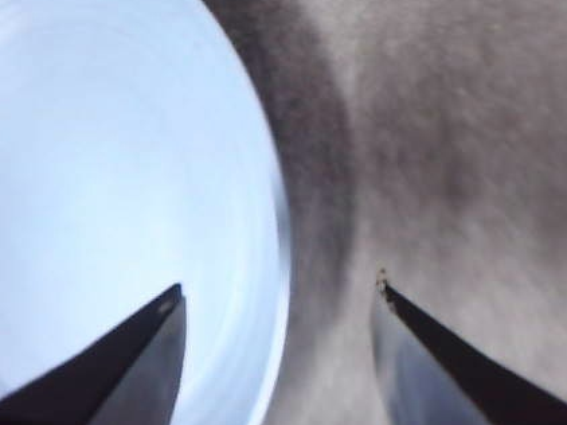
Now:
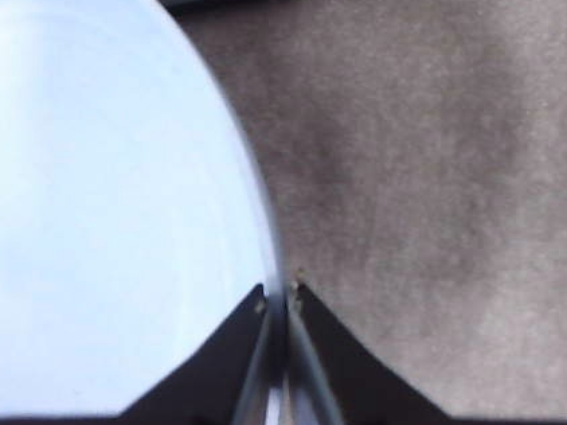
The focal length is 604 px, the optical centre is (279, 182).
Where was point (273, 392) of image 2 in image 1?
on the gripper
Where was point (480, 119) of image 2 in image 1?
[384, 43]
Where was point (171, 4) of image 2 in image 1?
out of view
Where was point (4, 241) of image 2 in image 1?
out of view
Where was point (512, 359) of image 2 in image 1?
hidden
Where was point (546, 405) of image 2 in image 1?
hidden
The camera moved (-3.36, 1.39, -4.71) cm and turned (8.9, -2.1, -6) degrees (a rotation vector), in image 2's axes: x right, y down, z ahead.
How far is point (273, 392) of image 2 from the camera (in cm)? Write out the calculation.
In image 1: it moves with the camera, so can't triangulate
Estimated depth ≈ 12.0 cm
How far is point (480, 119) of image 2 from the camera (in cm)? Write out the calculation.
In image 1: (384, 43)
Lens distortion: small
Corrected for the turn = (384, 43) rotated by (-8.9, 2.1, 6) degrees = (413, 151)
Disparity in x = 413 − 480 = -67 px
Pixels from centre = 413 − 279 = 134 px
Depth = (focal length × move right − pixels from centre × move ahead) ÷ disparity = (604 × (-3.36) − 134 × (-4.71)) ÷ (-67) = (-2029.44 − (-631.14)) ÷ (-67) = -1398.3 ÷ (-67) = 20.9 cm
